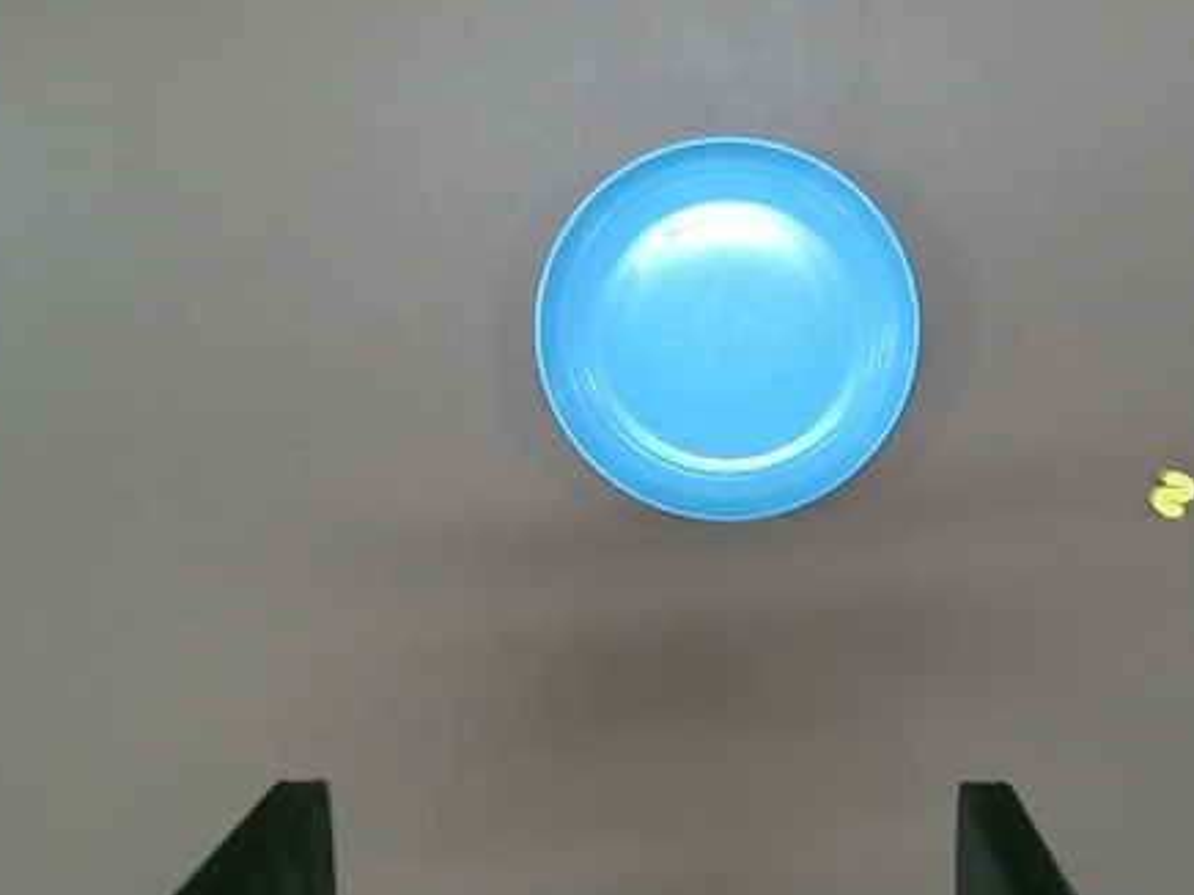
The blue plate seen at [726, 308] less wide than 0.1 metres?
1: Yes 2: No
2
